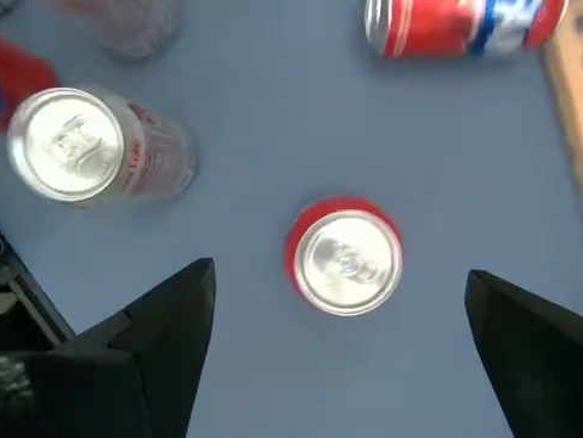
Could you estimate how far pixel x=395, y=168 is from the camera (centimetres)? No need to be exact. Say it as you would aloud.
twenty-eight centimetres
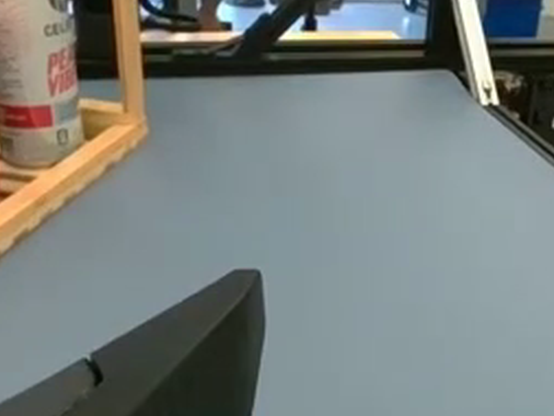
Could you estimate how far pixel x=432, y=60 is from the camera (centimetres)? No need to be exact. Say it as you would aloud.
seventy-seven centimetres
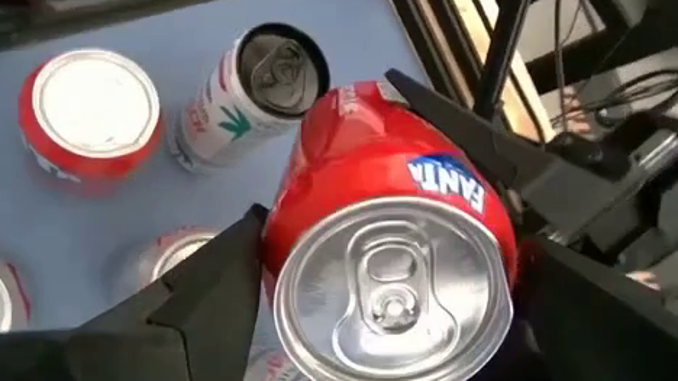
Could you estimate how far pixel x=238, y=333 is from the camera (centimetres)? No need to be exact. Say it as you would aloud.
eight centimetres
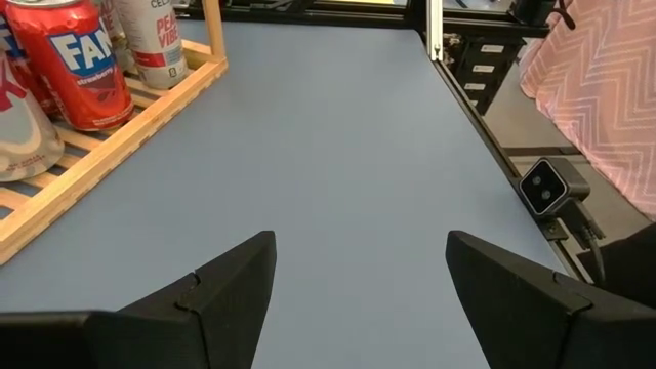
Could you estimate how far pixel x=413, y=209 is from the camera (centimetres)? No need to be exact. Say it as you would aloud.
thirty-two centimetres
